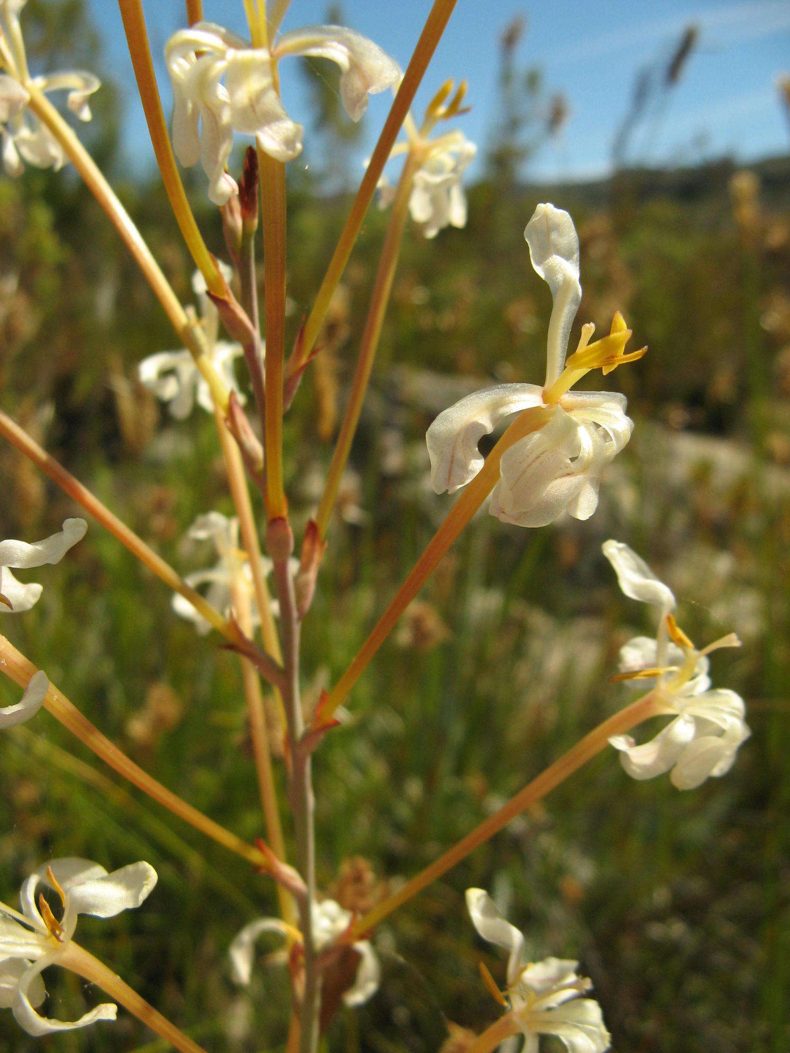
[request] How long is the slender stem at (370, 340) in m?
[reply] 0.043 m
[request] Depth comparison between the slender stem at (370, 340) and the curved petal at (557, 276): which is farther?
[reply] the slender stem
[request] Say how far the curved petal at (557, 276) is from the slender stem at (370, 340). Report lengths in m.
[reply] 0.031 m
